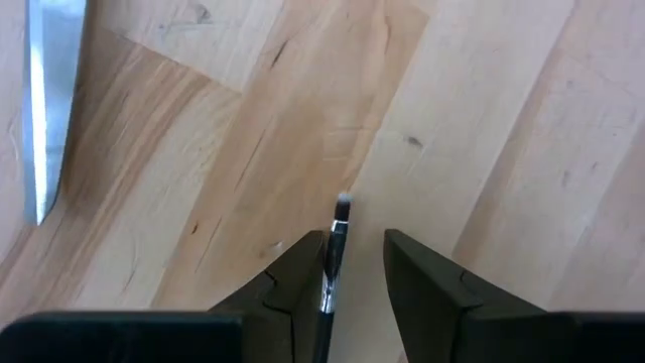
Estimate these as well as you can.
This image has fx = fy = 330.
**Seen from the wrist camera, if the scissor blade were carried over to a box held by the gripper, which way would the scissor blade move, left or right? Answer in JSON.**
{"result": "right"}

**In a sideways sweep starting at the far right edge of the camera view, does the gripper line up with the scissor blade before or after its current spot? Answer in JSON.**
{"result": "after"}

